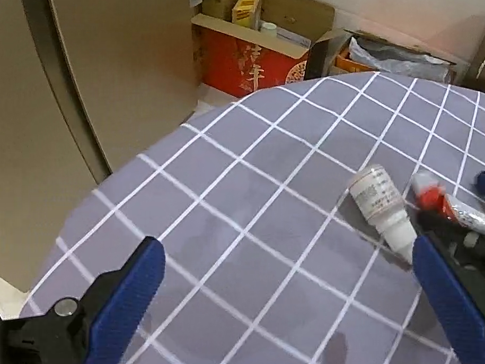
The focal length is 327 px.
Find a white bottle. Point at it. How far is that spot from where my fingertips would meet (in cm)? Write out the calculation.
Where the fingertips would meet: pixel (286, 233), depth: about 13.1 cm
White bottle: pixel (381, 206), depth: about 16.9 cm
Forward = object depth - fingertip depth = 16.9 - 13.1 = 3.8 cm
Right of the fingertips: about 5.1 cm
Down from the fingertips: about -0.4 cm
Distance = sqrt(forward^2 + right^2 + down^2) = sqrt(3.8^2 + 5.1^2 + (-0.4)^2) = 6.4 cm
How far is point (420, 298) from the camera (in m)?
0.155
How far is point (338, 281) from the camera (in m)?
0.158
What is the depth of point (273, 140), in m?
0.217
